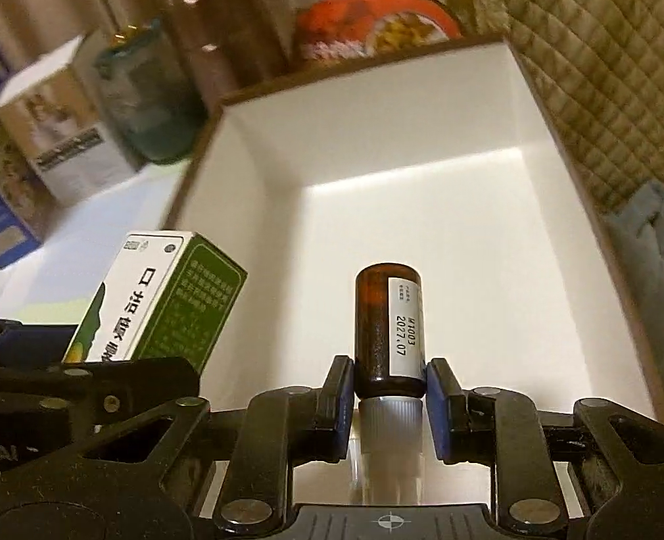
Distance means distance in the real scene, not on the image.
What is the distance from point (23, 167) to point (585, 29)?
0.732 meters

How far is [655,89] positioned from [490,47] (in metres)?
0.322

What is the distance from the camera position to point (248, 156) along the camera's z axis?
43.6 cm

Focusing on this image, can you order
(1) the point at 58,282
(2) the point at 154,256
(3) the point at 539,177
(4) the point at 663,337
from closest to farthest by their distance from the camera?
(2) the point at 154,256 < (3) the point at 539,177 < (4) the point at 663,337 < (1) the point at 58,282

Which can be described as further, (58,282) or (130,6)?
(130,6)

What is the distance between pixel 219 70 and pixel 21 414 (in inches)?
18.11

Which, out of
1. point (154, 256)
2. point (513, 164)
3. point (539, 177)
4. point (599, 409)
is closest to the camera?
point (599, 409)

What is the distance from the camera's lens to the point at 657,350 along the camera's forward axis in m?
0.453

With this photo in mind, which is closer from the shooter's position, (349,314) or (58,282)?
(349,314)

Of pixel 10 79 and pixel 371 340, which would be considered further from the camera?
pixel 10 79

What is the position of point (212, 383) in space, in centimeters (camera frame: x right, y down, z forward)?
(-8.0, 7.5, 31.4)

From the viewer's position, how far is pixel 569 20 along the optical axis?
453 millimetres

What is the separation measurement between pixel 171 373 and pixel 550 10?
529mm

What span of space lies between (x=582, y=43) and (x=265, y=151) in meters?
0.372

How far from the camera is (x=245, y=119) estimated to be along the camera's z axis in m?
0.409

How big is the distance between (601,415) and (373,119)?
36.0 centimetres

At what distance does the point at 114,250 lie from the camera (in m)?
0.518

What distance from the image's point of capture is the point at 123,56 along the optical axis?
491 mm

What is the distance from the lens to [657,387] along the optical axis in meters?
0.149

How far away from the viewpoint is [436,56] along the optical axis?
1.160 feet

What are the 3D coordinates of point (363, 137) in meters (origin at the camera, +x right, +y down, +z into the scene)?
(0.027, -0.114, 0.418)

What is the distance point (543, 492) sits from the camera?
6.0cm

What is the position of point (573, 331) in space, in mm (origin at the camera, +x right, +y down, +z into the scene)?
(154, 41, 290)
